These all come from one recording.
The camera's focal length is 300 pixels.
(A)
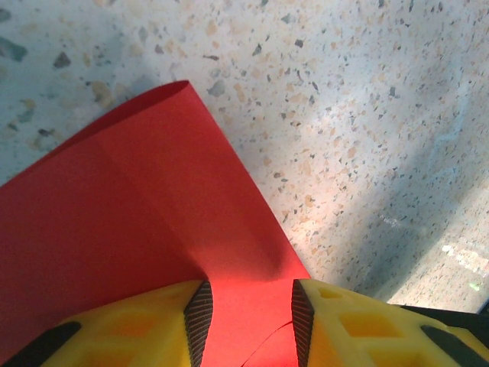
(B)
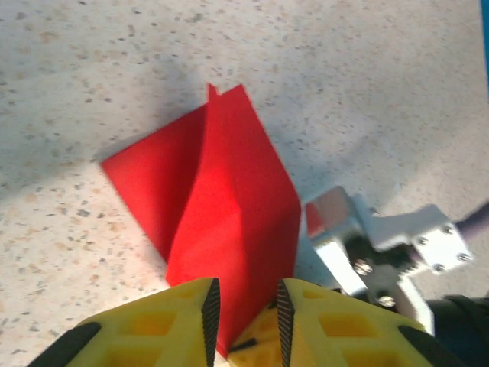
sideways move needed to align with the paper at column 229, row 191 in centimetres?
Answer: 1.2 cm left
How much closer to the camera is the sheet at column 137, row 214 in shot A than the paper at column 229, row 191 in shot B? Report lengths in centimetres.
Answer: 11.0 cm
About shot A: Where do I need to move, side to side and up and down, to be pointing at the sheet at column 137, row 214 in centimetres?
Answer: 2.6 cm left, then 3.5 cm up
